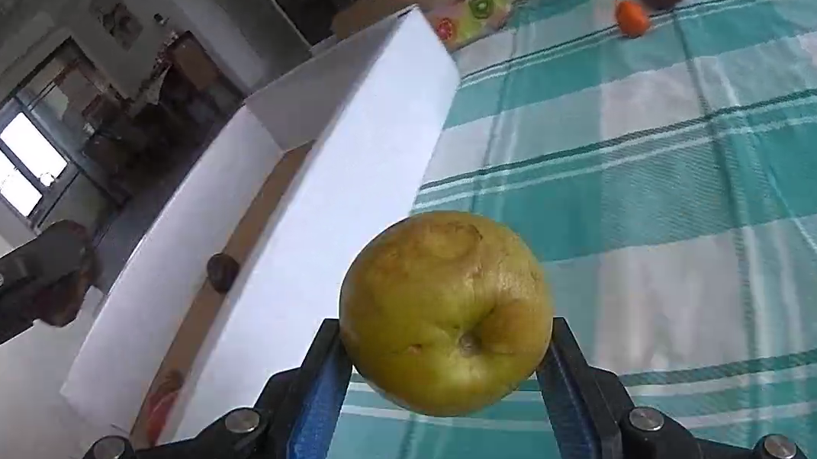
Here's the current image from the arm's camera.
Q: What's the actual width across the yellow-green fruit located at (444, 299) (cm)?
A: approx. 4.5cm
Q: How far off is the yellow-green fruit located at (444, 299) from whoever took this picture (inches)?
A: approx. 3.5in
